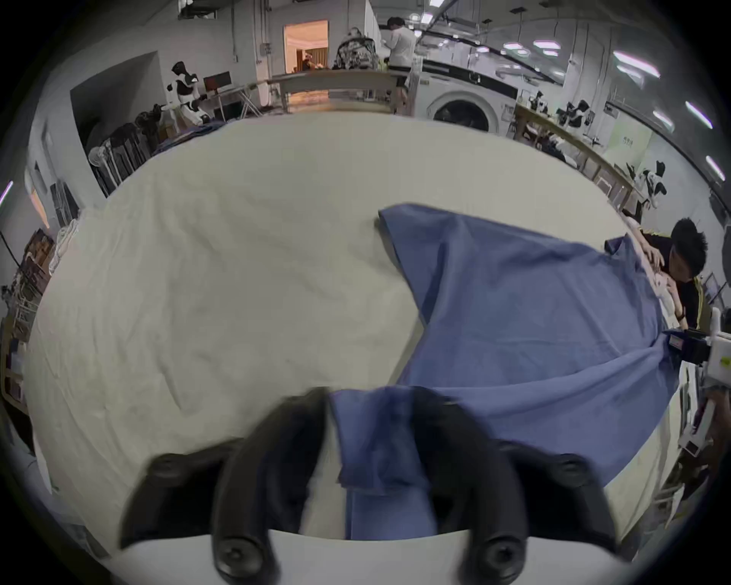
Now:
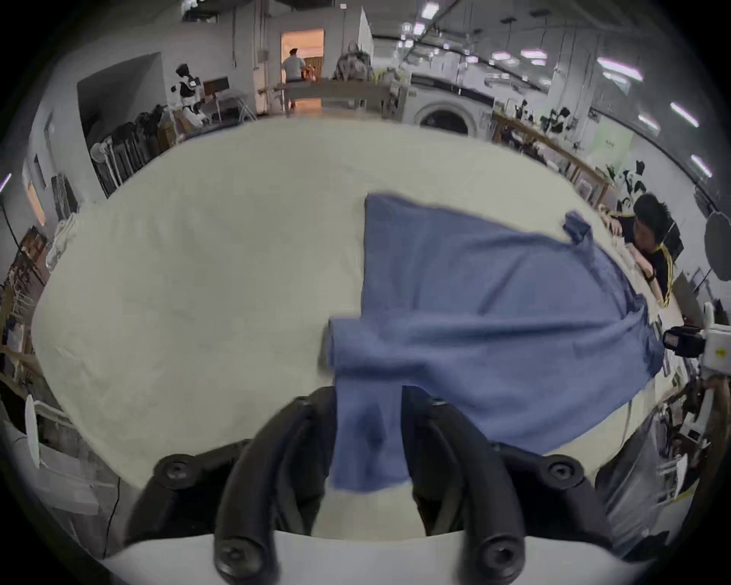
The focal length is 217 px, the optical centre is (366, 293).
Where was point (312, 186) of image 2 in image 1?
[258, 253]
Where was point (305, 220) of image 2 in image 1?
[235, 344]
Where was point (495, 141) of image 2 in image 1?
[518, 139]
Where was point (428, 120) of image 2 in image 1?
[443, 112]
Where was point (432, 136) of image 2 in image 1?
[452, 133]
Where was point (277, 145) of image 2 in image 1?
[241, 159]
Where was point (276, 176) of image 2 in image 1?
[215, 227]
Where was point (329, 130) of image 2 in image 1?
[318, 128]
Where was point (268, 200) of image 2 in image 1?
[192, 289]
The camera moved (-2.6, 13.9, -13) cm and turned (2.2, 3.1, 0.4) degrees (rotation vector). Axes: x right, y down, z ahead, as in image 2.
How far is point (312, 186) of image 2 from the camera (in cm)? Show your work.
Same point in image 1: (258, 253)
Lens distortion: too large to triangulate
Depth by eye ≈ 31.1 cm
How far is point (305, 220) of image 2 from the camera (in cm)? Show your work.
Same point in image 1: (235, 344)
Lens distortion: too large to triangulate
Depth by eye ≈ 26.4 cm
